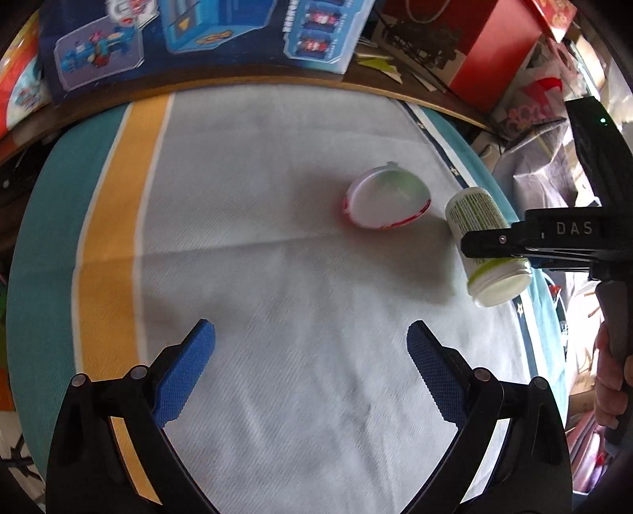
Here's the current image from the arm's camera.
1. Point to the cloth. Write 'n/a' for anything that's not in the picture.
<277, 205>
